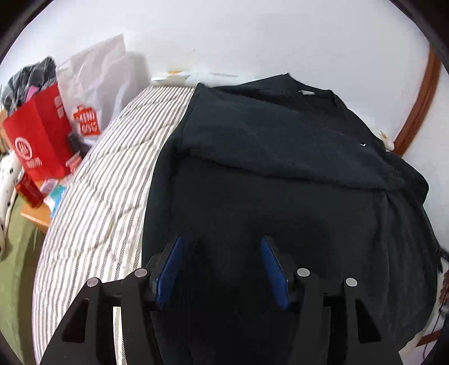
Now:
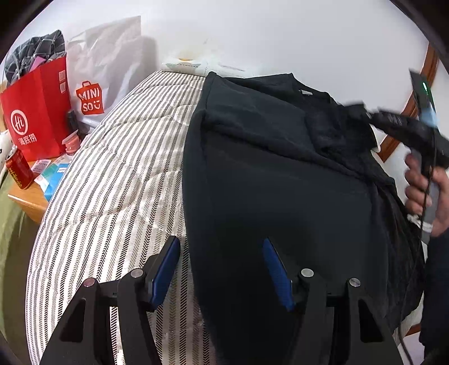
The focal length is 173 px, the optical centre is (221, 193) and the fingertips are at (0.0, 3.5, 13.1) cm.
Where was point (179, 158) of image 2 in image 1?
[147, 195]
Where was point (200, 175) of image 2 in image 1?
[160, 217]
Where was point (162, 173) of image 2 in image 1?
[133, 210]
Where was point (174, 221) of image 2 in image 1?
[140, 260]
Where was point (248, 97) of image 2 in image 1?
[235, 109]
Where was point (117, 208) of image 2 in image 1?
[94, 245]
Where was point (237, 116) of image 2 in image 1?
[215, 137]
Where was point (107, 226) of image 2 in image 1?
[86, 263]
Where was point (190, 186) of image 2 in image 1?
[151, 228]
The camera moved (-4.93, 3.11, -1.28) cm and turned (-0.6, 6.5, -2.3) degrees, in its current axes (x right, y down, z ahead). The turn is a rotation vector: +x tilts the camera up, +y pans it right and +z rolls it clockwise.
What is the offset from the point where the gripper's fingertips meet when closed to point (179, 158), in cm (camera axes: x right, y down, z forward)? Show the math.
Same point in image 1: (147, 195)
Lens distortion: small
With the camera's turn undone = (147, 195) rotated by (0.6, -6.5, 2.3) degrees = (123, 190)
Shift in x = 123 - 179 = -56 px
Pixels from centre = 123 - 221 = -98 px
Depth = (focal length * move right - pixels from centre * move ahead) / shift = (173 * (-4.93) - (-98) * (-1.28)) / (-56) = (-852.89 - 125.44) / (-56) = -978.33 / (-56) = 17.5 cm
Right of the camera: about -4.4 cm
Down from the camera: about -3.7 cm
From the fingertips = (right, down, depth) - fingertips = (-4.4, -3.7, 17.5) - (0.0, 3.5, 13.1) = (-4.4, -7.2, 4.4) cm
Is that point where the fingertips would close? no
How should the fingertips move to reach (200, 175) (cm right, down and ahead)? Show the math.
Same point in image 1: (160, 217)
Lens distortion: small
With the camera's turn undone = (160, 217) rotated by (0.6, -6.5, 2.3) degrees = (136, 213)
Shift in x = 136 - 200 = -64 px
Pixels from centre = 136 - 221 = -85 px
Depth = (focal length * move right - pixels from centre * move ahead) / shift = (173 * (-4.93) - (-85) * (-1.28)) / (-64) = (-852.89 - 108.8) / (-64) = -961.69 / (-64) = 15.0 cm
Right of the camera = (x - centre x) * depth / focal length = (200 - 221) * 15.0 / 173 = -1.8 cm
Down from the camera = (y - centre y) * depth / focal length = (175 - 193) * 15.0 / 173 = -1.6 cm
From the fingertips = (right, down, depth) - fingertips = (-1.8, -1.6, 15.0) - (0.0, 3.5, 13.1) = (-1.8, -5.1, 1.9) cm
Is that point where the fingertips would close? no
